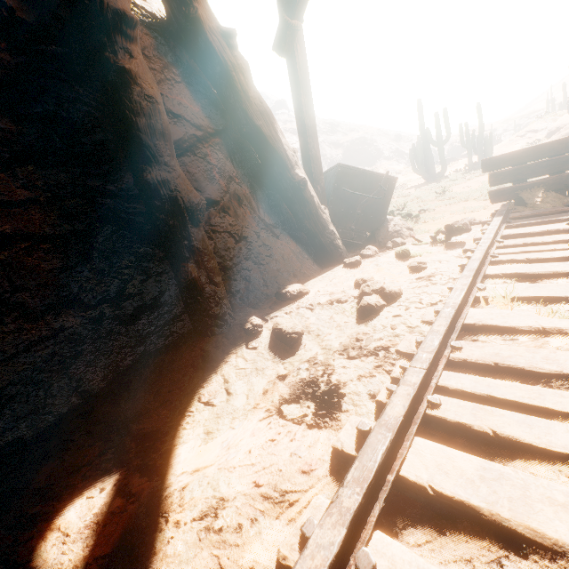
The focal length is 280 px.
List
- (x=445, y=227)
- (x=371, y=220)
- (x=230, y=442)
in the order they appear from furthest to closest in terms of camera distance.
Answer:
(x=371, y=220) > (x=445, y=227) > (x=230, y=442)

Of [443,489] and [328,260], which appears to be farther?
[328,260]

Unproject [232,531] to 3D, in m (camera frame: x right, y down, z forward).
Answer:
(-0.20, 0.95, 1.09)

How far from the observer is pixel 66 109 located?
210 centimetres

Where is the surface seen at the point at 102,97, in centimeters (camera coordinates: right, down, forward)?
(-140, -145, 220)

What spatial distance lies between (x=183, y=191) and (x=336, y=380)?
181 centimetres

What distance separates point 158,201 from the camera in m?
2.21

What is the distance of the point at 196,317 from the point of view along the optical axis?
2510 mm

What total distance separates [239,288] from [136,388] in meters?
1.29

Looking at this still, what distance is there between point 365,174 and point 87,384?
4459 millimetres

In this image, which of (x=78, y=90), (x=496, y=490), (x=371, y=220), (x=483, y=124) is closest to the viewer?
(x=496, y=490)

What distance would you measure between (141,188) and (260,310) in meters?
1.44

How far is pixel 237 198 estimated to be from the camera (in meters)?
3.08

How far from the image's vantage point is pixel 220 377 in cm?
215

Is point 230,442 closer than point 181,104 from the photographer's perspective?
Yes

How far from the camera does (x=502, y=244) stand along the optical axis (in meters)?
2.92

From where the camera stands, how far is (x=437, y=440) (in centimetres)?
124

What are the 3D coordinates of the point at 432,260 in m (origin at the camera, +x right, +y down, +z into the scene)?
(1.61, -0.26, 3.09)

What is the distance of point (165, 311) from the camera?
2670mm

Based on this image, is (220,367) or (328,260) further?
(328,260)

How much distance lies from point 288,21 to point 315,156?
1.56 metres

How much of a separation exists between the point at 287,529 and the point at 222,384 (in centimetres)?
114

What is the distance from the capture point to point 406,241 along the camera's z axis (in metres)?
4.44
